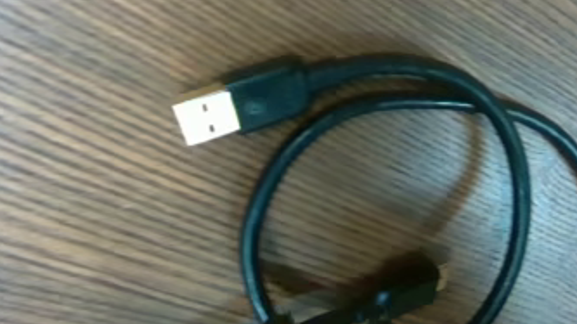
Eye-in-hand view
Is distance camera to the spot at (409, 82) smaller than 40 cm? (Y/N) Y
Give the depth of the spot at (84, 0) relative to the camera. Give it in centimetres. 12.5 cm from the camera.
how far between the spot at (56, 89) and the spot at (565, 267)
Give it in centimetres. They're about 17.9 cm apart.
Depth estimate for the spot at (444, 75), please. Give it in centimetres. Looks like 15.2 cm.
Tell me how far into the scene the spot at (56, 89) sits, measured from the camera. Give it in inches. I'd estimate 5.1 in.
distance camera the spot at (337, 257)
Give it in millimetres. I'd estimate 168 mm.
